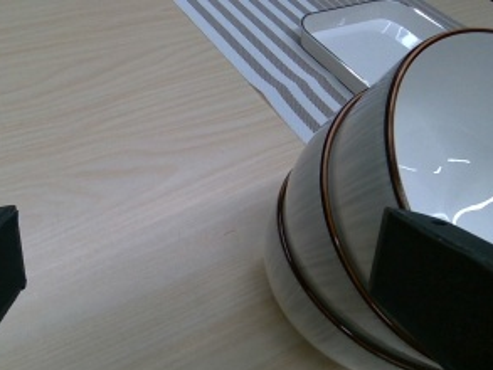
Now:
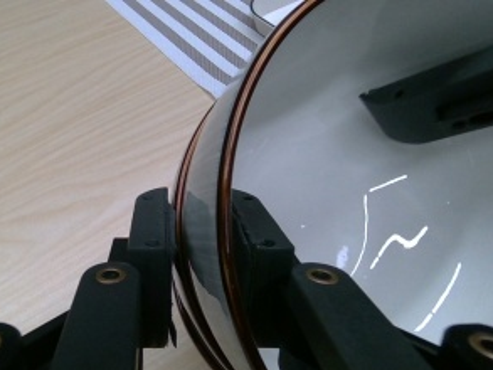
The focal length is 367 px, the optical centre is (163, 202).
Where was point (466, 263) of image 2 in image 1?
hidden
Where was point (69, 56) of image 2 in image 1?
[127, 32]
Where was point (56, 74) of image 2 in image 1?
[115, 46]
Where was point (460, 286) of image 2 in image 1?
hidden
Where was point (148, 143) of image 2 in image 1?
[206, 126]
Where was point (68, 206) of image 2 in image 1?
[132, 169]
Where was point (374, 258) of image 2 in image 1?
hidden
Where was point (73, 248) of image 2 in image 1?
[138, 207]
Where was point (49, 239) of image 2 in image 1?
[115, 196]
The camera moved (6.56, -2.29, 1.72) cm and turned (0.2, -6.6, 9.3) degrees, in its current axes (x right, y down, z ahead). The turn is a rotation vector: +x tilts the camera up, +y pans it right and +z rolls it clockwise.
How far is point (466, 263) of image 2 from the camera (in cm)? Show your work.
In image 1: hidden, so can't triangulate
Depth ≈ 13.4 cm
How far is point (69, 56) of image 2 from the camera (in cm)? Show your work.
In image 1: (127, 32)
Lens distortion: small
With the camera's turn undone = (127, 32) rotated by (-0.2, 6.6, -9.3) degrees = (143, 40)
Shift in x = 143 − 69 = 74 px
Pixels from centre = 143 − 163 = -20 px
Depth = (focal length × move right − pixels from centre × move ahead) / shift = (367 × 6.56 − (-20) × 1.72) / 74 = (2407.52 − (-34.4)) / 74 = 2441.92 / 74 = 33.0 cm
